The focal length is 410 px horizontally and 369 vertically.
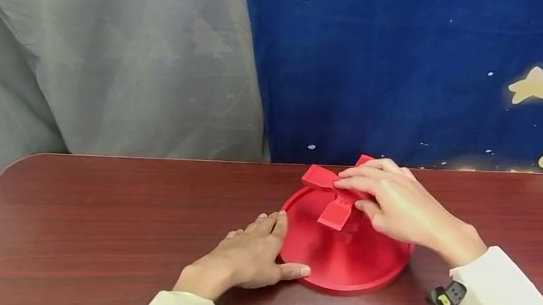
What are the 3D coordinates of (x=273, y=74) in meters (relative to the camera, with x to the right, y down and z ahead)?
(0.002, -0.114, 0.545)

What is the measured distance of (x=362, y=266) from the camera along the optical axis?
536mm

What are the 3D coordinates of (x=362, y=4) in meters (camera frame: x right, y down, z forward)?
(0.101, -0.188, 0.443)

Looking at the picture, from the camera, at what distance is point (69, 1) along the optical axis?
0.515m

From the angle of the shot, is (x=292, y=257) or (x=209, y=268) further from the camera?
(x=292, y=257)

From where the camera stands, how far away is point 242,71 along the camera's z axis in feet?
1.806

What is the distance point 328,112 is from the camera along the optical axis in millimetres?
586

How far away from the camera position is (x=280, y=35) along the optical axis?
1.632 ft

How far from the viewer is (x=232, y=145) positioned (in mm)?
672

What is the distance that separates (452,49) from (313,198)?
31.7cm

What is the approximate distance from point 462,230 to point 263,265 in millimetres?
223

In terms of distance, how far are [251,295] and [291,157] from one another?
24.1cm

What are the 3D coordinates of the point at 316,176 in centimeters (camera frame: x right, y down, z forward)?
(5.7, 3.4, 51.7)

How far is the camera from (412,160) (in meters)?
0.649

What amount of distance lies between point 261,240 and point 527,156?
0.463 m

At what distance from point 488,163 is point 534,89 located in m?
0.180

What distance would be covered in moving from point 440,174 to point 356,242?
214 millimetres

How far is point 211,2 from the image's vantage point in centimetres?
48.4

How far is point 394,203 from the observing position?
0.409 meters
